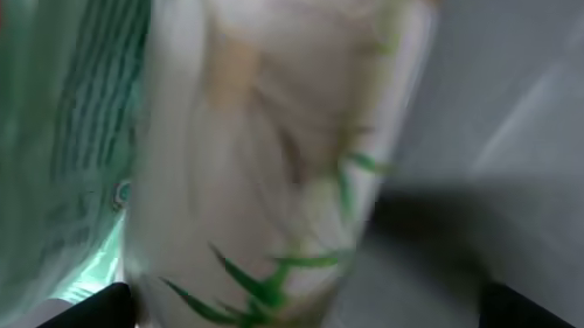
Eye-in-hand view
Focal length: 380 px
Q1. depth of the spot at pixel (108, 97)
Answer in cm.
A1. Approximately 7.7 centimetres.

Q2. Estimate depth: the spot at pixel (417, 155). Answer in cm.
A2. Approximately 9.6 centimetres.

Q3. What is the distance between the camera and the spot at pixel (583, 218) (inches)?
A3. Approximately 3.6 inches.

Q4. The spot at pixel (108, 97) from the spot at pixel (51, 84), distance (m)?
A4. Approximately 0.012 metres.

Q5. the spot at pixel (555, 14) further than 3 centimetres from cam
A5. Yes.

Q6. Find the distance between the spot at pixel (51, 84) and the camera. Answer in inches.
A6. Approximately 2.6 inches.

